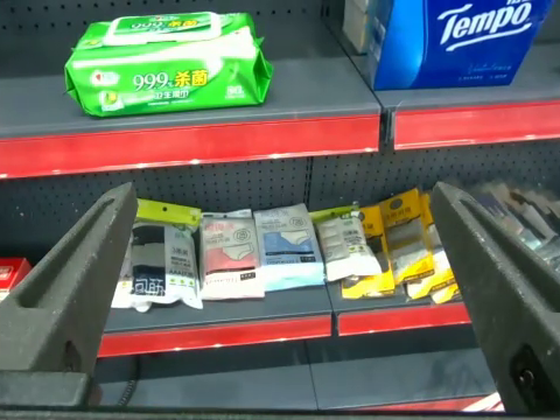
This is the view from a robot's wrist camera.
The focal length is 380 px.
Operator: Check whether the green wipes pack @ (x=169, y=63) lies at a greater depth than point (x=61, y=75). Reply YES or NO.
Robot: NO
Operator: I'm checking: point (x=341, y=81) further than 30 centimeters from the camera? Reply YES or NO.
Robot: YES
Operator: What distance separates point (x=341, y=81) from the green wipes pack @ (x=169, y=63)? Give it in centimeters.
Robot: 19.7 centimeters
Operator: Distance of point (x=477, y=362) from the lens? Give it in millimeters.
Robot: 1118 millimeters
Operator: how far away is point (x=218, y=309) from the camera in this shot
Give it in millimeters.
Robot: 701 millimeters
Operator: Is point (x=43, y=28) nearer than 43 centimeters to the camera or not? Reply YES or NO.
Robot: NO
